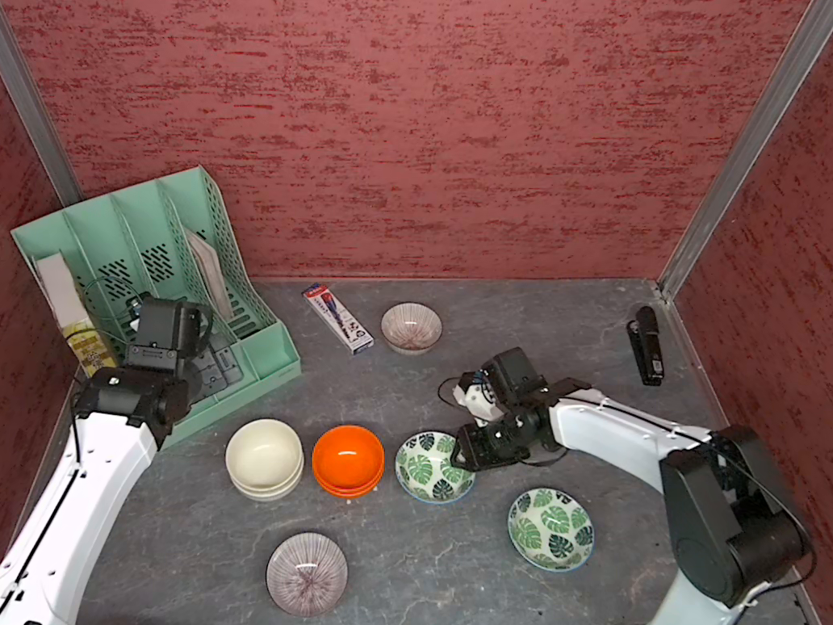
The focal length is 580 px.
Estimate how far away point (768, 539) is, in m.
0.49
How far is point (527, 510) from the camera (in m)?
0.89
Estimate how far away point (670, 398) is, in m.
1.06
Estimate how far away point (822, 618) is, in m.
0.86
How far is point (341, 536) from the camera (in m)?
0.89
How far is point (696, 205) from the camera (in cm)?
112.7
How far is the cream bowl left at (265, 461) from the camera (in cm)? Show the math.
Physical size ~ 13.1 cm
Edge pixels: (265, 417), (265, 505)
Size in the image = 505 - 417 = 88 px
Distance from the camera = focal length * physical size / size in the image = 580 * 13.1 / 88 = 86.3 cm
